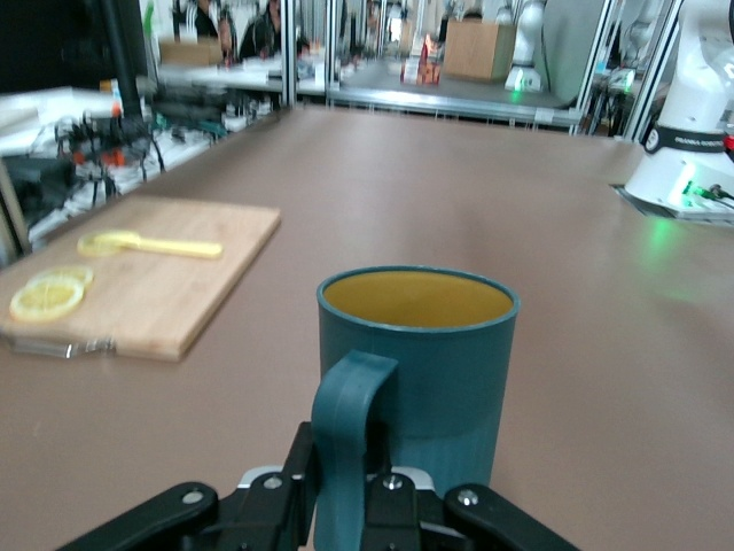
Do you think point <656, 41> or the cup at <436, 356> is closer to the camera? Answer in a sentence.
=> Out of point <656, 41> and the cup at <436, 356>, closest to the camera is the cup at <436, 356>.
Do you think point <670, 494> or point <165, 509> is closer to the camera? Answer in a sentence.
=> Out of point <670, 494> and point <165, 509>, closest to the camera is point <165, 509>.
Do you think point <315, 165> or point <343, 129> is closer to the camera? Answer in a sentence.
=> Out of point <315, 165> and point <343, 129>, closest to the camera is point <315, 165>.
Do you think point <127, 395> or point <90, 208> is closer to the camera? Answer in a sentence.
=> Out of point <127, 395> and point <90, 208>, closest to the camera is point <127, 395>.
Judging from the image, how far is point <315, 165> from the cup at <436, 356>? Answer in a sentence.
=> The segment joining point <315, 165> and the cup at <436, 356> has a length of 0.866 meters.
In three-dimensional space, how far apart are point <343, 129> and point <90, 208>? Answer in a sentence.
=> The segment joining point <343, 129> and point <90, 208> has a length of 0.800 meters.
